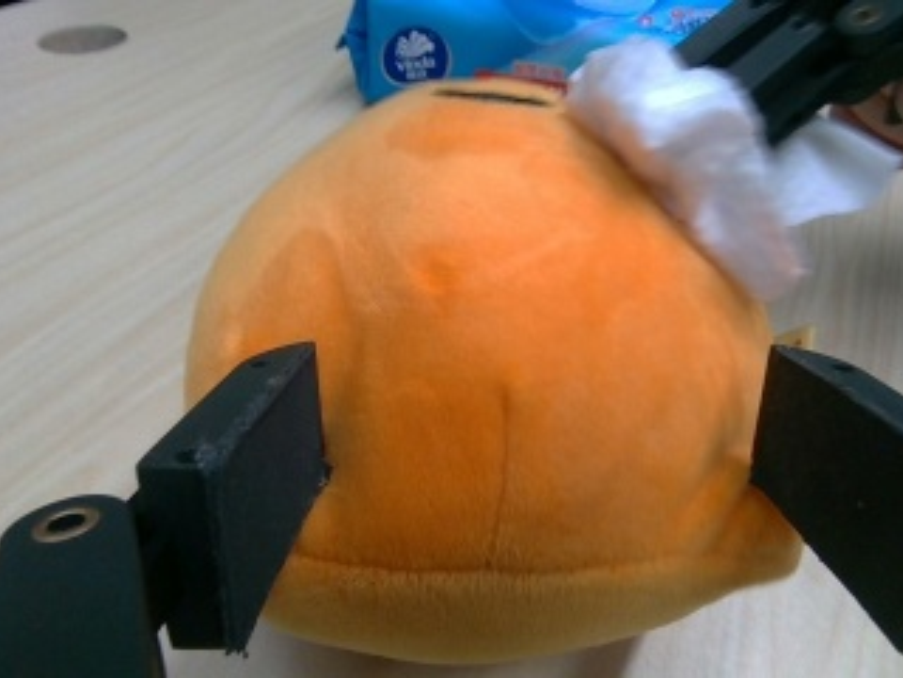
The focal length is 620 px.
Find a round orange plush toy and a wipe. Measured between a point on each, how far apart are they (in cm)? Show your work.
Round orange plush toy: at (540, 515), depth ≈ 10.0 cm
Wipe: at (670, 114), depth ≈ 10.8 cm
Difference in the image plane ≈ 7.2 cm
Depth difference = 10.8 - 10.0 = 0.8 cm
Distance = √(difference in the image plane² + depth difference²) = √(7.2² + 0.8²) = 7.2 cm
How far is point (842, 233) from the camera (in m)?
0.275
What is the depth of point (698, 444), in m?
0.091
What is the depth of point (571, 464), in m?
0.100
